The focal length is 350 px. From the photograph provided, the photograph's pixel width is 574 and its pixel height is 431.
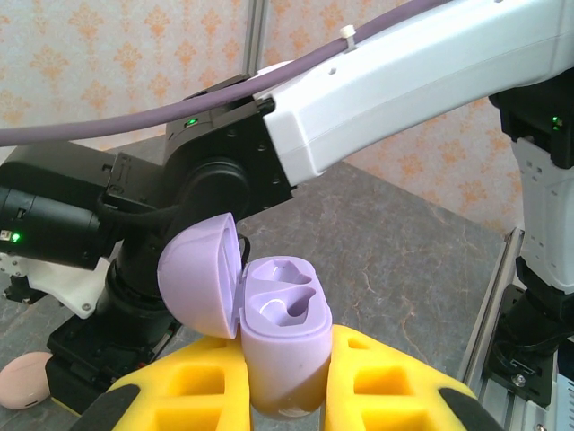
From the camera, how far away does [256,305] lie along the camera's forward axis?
77 millimetres

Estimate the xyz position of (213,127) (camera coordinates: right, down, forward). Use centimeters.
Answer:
(-3.4, -4.4, 17.4)

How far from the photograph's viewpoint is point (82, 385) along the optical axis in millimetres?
252

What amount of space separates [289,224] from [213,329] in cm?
52.6

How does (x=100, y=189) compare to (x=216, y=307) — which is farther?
(x=100, y=189)

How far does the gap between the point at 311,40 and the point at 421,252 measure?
1.808ft

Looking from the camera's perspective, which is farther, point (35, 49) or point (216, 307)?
point (35, 49)

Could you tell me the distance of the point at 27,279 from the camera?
260 millimetres

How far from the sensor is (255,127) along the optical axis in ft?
0.57

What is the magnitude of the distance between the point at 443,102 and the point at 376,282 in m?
0.36

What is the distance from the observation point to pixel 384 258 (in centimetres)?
56.6

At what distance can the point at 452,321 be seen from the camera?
47.9 cm

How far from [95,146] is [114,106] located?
3.49 inches

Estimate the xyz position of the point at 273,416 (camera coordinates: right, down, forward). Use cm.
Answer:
(-0.2, 4.3, 7.5)

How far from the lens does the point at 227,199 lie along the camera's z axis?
0.18 metres

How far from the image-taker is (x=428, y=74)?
18.6 cm

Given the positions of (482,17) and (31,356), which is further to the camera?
(31,356)

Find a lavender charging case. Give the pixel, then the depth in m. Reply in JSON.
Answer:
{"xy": [282, 332], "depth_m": 0.069}
